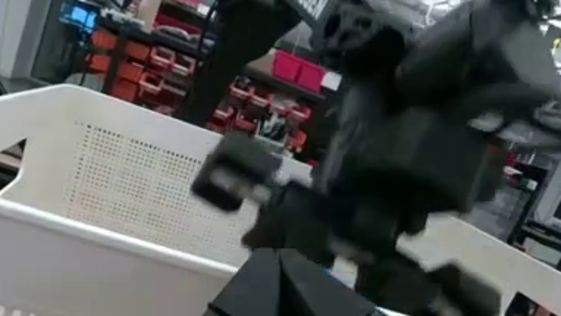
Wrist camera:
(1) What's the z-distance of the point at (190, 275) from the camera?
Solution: 4.3 inches
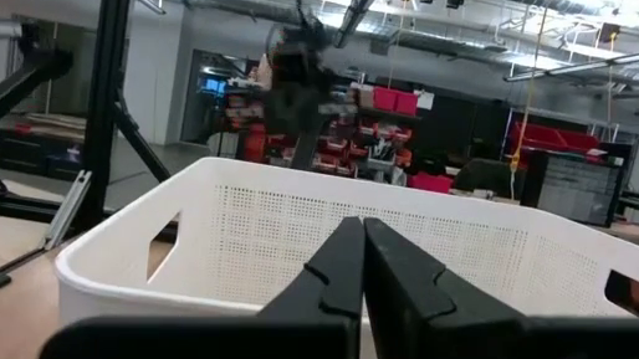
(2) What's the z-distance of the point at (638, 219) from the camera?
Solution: 124.1 inches
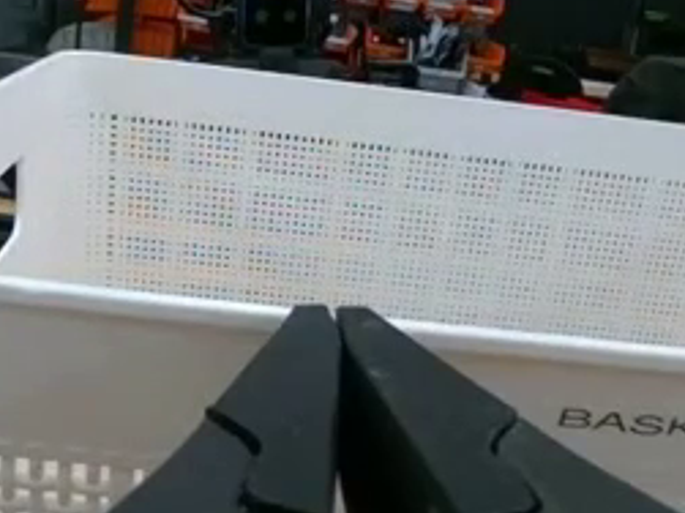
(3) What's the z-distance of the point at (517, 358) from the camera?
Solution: 4.7 inches
